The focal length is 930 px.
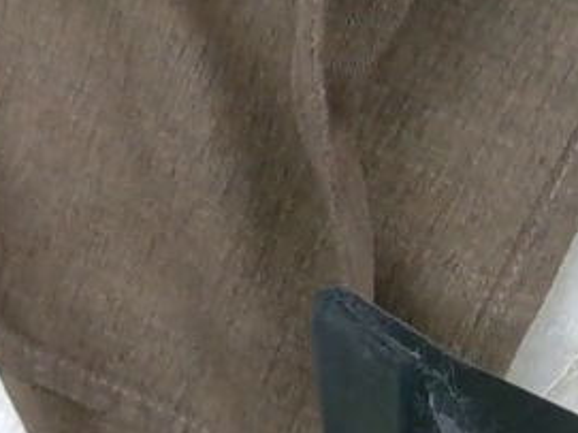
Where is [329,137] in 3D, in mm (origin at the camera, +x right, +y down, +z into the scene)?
(7, -17, 201)

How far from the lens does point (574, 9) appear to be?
0.741 ft

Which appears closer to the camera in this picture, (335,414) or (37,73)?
(335,414)

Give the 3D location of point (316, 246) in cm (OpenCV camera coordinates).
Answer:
(0.5, 0.7, 22.4)

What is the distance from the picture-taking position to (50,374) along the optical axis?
0.226 meters

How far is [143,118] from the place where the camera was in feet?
0.750

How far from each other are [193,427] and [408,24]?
111 millimetres

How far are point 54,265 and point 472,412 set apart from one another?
155 millimetres

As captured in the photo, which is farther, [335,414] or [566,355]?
[566,355]

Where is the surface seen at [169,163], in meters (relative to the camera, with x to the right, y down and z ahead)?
(-0.030, -0.013, 0.228)

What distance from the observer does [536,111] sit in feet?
0.747

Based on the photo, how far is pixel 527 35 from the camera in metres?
0.226

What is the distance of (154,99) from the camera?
0.227 metres

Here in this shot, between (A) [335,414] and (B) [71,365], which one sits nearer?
(A) [335,414]

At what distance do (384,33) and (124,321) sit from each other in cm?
9.5

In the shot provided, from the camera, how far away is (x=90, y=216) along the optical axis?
234mm

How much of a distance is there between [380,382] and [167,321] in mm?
121

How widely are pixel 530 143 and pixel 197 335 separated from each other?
90 millimetres

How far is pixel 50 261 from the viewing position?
0.232 metres

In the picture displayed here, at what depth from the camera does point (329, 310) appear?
0.495ft

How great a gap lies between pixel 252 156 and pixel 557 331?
0.082 m
